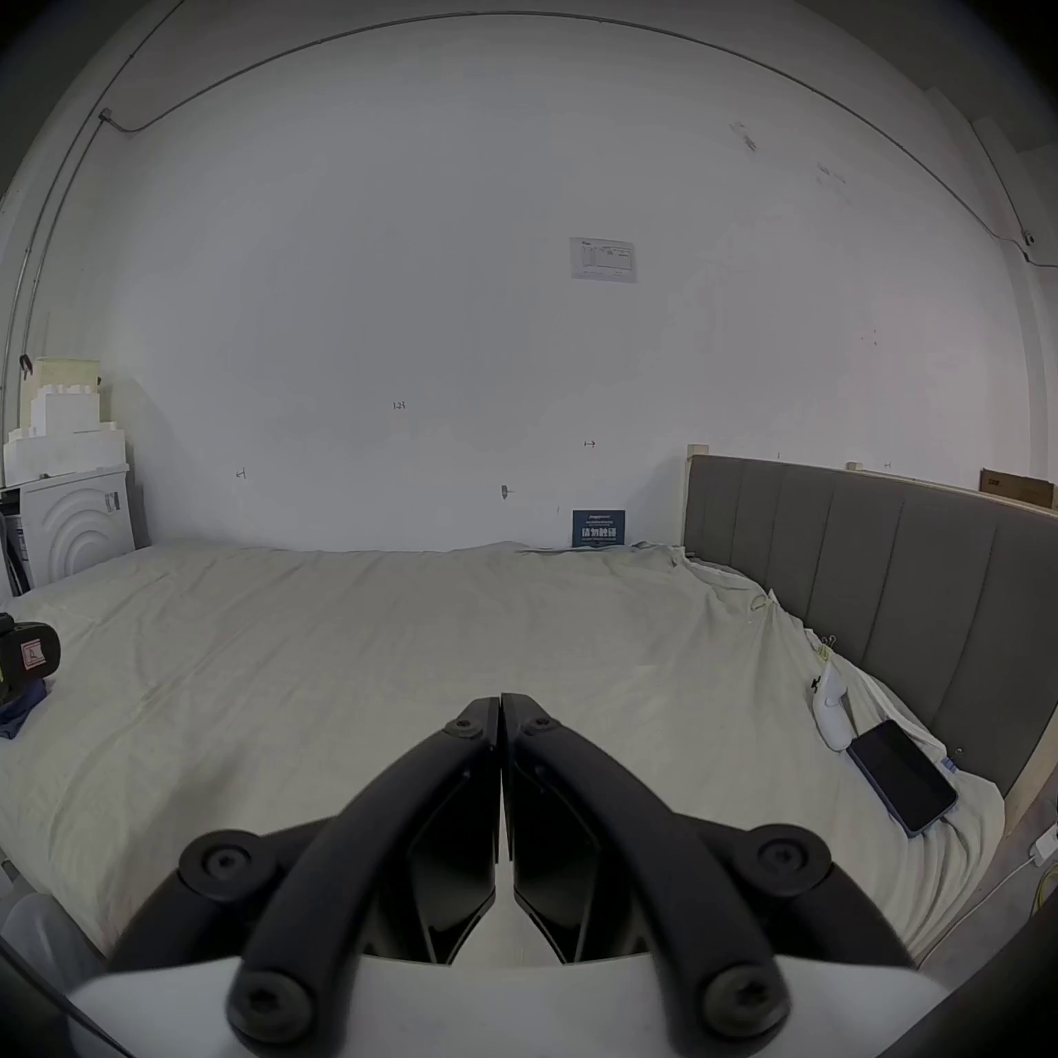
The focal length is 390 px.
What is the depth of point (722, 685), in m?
0.462
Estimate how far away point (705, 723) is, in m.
0.398
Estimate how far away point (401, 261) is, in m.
1.073
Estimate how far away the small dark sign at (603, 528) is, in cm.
132.0
